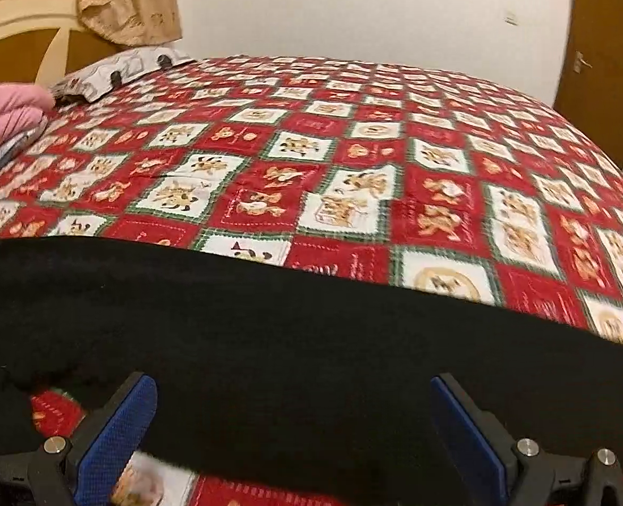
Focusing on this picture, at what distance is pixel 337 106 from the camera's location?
0.588 metres

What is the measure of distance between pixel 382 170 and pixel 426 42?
1.910m

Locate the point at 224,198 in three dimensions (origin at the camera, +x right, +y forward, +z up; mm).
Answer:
(-89, 328, 57)

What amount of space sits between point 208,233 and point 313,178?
0.143 m

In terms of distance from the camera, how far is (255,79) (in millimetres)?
771

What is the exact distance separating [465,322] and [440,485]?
0.113m

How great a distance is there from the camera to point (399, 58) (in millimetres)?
1774

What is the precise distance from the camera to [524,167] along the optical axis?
42.4 cm

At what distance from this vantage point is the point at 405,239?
0.281m

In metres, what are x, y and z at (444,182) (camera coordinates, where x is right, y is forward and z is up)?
(0.156, 0.357, 0.084)

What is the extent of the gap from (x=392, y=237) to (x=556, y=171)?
1.362 feet

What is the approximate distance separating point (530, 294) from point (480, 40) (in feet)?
7.087

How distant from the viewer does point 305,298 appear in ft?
0.721

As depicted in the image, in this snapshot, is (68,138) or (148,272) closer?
(148,272)

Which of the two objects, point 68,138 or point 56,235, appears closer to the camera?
point 56,235

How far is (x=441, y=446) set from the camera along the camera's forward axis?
14.3 cm

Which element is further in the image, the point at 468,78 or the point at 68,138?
the point at 468,78

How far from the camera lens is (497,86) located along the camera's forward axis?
3.375ft

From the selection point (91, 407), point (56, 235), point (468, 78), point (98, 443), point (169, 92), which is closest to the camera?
point (98, 443)

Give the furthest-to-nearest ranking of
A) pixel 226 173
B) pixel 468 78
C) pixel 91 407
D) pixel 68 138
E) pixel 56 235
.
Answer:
pixel 468 78 > pixel 68 138 > pixel 226 173 > pixel 56 235 > pixel 91 407

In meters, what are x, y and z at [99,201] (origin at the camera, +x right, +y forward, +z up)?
(-0.246, 0.321, 0.066)

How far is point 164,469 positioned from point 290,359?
0.323ft

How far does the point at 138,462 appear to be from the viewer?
0.134 metres
